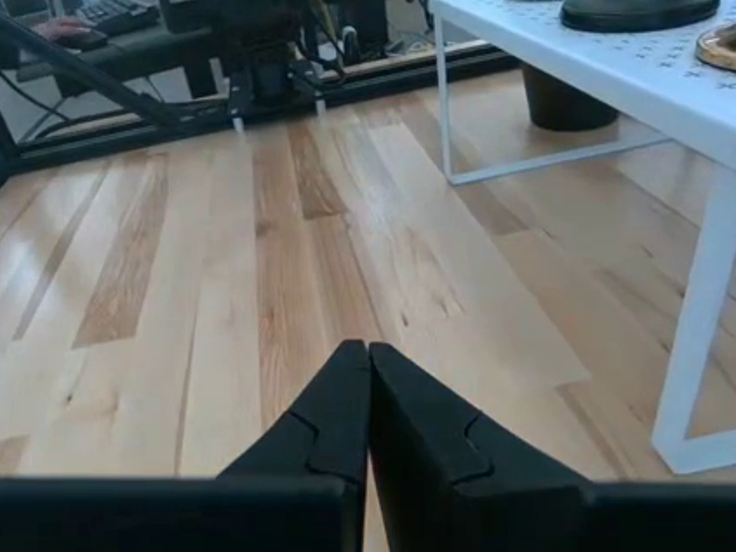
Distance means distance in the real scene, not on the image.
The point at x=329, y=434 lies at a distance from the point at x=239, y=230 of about 442 mm.
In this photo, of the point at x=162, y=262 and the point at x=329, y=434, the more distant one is the point at x=162, y=262.
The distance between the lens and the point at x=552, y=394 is 299 mm.
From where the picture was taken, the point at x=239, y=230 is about 492 mm away.
